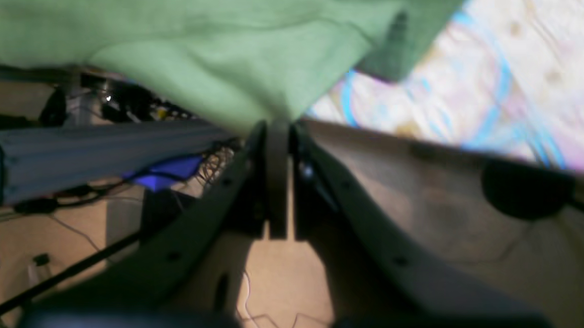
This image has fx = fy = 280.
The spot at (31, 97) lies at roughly 118.3 centimeters from the camera.
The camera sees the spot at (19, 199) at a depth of 27.5 centimeters.
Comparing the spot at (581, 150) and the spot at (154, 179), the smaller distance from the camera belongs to the spot at (581, 150).
